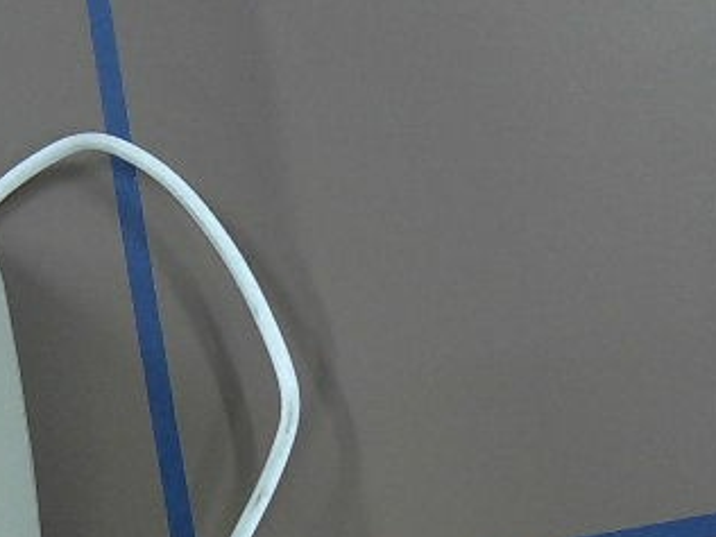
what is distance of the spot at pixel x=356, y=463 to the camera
42.2 centimetres.

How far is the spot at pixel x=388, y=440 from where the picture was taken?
42.5 centimetres.

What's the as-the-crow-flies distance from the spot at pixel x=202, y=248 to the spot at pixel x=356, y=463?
11.1 centimetres.

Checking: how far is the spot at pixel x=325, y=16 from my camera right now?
47.1 centimetres.

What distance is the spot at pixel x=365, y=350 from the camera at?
43.4 centimetres.

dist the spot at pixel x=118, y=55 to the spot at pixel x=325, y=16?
9.1 centimetres.

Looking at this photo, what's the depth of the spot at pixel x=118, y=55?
46.2 centimetres.

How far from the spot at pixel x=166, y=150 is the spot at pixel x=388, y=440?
15.5 centimetres.

